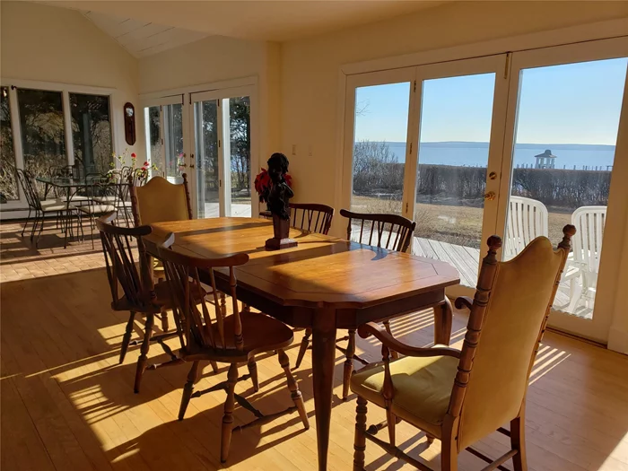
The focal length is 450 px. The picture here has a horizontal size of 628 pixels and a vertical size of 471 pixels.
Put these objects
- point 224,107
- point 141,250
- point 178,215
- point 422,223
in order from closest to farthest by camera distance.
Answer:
1. point 141,250
2. point 178,215
3. point 422,223
4. point 224,107

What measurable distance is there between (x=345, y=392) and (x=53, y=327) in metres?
2.17

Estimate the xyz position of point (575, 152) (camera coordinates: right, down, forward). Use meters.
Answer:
(1.78, -0.57, 3.05)

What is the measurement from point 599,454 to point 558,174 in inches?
74.2

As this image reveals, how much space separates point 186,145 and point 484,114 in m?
4.56

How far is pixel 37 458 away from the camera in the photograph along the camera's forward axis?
184 cm

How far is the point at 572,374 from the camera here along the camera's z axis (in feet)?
8.54

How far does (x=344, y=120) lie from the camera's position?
179 inches

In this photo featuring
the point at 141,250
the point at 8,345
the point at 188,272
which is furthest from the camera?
the point at 8,345

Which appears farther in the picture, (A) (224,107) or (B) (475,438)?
(A) (224,107)

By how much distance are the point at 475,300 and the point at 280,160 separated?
131 centimetres

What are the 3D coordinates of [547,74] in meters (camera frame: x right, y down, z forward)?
(1.61, -1.10, 3.09)

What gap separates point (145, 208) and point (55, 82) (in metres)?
5.46

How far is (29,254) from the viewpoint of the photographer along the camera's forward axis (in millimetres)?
5176

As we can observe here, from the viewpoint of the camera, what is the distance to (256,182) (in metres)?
2.44

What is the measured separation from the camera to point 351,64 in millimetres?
4383

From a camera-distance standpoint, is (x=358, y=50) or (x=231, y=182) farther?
(x=231, y=182)

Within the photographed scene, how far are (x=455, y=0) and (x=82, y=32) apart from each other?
21.3ft

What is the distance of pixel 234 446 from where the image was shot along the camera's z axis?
6.33 ft

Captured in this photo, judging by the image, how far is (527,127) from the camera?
3248mm

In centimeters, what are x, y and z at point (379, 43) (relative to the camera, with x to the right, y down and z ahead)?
(60, -176, 412)

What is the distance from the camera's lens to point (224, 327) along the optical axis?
2016mm
